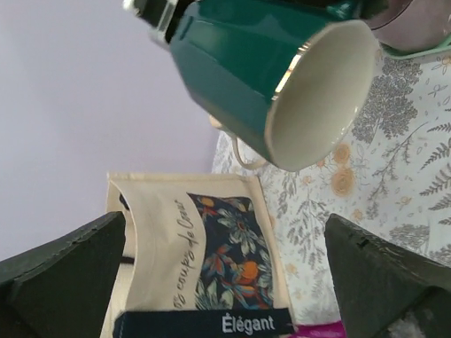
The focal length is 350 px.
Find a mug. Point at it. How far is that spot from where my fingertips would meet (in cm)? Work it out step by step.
Where the fingertips would meet: at (222, 224), depth ≈ 14.9 cm
Mug: at (282, 71), depth ≈ 15.1 cm
Forward = object depth - fingertip depth = 15.1 - 14.9 = 0.2 cm
Right of the fingertips ≈ 2.6 cm
Down from the fingertips ≈ -6.6 cm
Total distance = sqrt(forward^2 + right^2 + down^2) = sqrt(0.2^2 + 2.6^2 + (-6.6)^2) = 7.1 cm
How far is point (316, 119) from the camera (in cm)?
20.2
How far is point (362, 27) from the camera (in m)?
0.17
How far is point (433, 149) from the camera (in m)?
0.38
